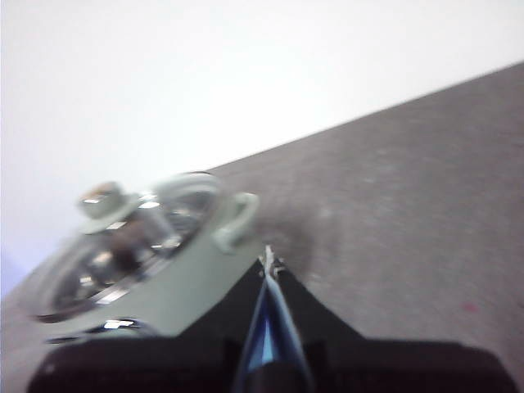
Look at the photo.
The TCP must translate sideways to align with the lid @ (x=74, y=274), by 224 millimetres to the left.
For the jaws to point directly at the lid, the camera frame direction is down.
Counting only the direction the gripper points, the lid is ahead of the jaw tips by 252 millimetres.
